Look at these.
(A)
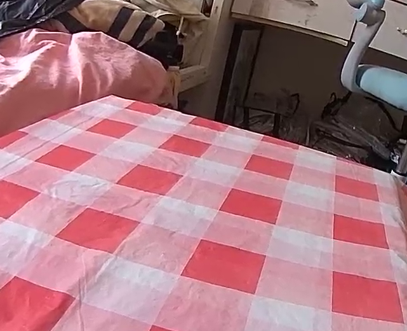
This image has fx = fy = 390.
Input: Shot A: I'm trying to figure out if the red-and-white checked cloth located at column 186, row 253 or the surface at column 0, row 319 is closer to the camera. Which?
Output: Between the red-and-white checked cloth located at column 186, row 253 and the surface at column 0, row 319, the lens is nearest to the surface at column 0, row 319.
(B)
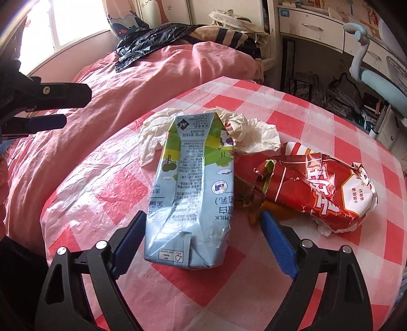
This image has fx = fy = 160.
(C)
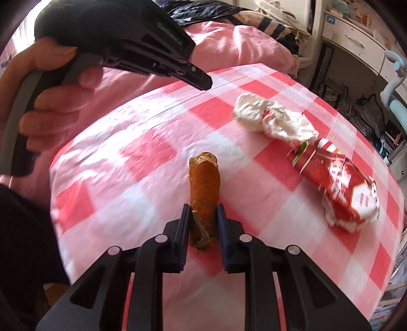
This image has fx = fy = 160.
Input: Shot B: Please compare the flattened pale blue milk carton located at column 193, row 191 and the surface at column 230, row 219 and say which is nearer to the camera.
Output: When the flattened pale blue milk carton located at column 193, row 191 and the surface at column 230, row 219 are compared by distance to the camera, the closer is the surface at column 230, row 219.
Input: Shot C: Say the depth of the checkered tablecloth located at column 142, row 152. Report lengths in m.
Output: The range from the camera to the checkered tablecloth located at column 142, row 152 is 0.167 meters.
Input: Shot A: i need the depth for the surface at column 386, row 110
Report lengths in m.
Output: The depth of the surface at column 386, row 110 is 1.637 meters.
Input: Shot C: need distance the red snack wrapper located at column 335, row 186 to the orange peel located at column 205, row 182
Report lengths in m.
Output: The real-world distance between the red snack wrapper located at column 335, row 186 and the orange peel located at column 205, row 182 is approximately 0.120 meters.
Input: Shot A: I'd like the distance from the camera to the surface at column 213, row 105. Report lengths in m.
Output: Relative to the camera, the surface at column 213, row 105 sits at a depth of 1.486 meters.
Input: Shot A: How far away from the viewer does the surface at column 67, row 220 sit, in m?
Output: The range from the camera to the surface at column 67, row 220 is 0.325 meters.
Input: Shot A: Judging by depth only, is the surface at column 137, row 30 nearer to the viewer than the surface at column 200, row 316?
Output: No
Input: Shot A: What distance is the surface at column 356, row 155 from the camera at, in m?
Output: The distance between the lens and the surface at column 356, row 155 is 1.504 meters.
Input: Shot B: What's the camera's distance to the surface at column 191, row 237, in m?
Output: Looking through the camera, the surface at column 191, row 237 is about 0.080 meters away.
